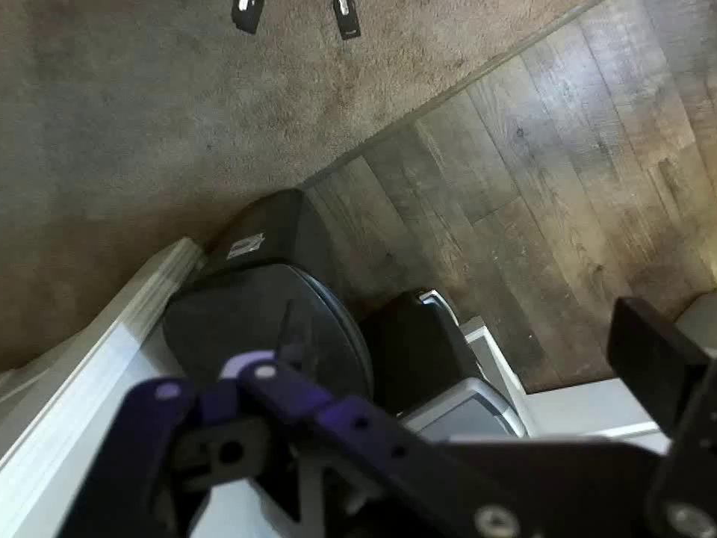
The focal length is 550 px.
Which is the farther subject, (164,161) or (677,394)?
(164,161)

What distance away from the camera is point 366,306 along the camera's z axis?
164.1 centimetres

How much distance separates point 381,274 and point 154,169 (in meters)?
0.679

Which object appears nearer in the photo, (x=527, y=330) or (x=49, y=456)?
(x=49, y=456)

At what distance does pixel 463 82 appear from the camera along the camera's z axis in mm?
1415

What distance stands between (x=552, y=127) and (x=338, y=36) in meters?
0.606

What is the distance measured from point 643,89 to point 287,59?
3.023ft

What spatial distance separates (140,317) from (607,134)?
1255 millimetres

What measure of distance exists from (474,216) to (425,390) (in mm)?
620

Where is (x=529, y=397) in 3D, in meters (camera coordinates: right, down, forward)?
(0.570, 0.428, 1.813)

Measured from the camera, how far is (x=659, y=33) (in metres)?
1.368

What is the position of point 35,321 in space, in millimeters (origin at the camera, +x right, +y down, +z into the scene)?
(-919, 150, 1572)

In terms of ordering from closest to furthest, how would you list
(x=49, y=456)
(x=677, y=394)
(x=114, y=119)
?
(x=677, y=394)
(x=49, y=456)
(x=114, y=119)

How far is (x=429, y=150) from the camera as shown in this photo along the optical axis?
4.808 feet

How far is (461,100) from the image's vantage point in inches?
55.78

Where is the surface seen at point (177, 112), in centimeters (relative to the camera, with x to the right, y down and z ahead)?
(-45.4, -39.3, 138.1)

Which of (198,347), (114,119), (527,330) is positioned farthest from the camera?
(527,330)

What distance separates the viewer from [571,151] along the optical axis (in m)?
1.481

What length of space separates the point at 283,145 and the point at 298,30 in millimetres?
280

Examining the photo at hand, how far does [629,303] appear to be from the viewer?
152mm

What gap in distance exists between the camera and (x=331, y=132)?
1.425 metres

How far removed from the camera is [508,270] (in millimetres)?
1617

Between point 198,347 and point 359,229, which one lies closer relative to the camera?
point 198,347
